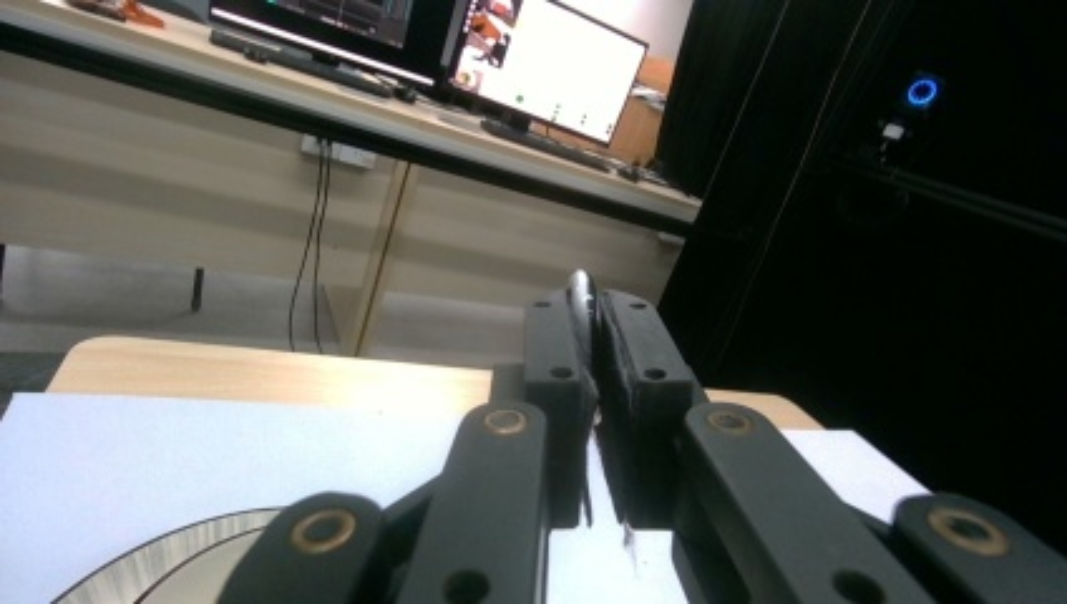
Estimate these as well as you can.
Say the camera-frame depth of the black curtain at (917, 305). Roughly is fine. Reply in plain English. 128 centimetres or so.
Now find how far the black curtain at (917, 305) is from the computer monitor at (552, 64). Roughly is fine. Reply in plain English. I get 120 centimetres.
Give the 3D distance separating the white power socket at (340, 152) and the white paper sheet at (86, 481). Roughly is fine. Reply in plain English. I get 111 centimetres.
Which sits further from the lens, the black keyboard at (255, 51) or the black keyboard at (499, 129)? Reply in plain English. The black keyboard at (499, 129) is farther.
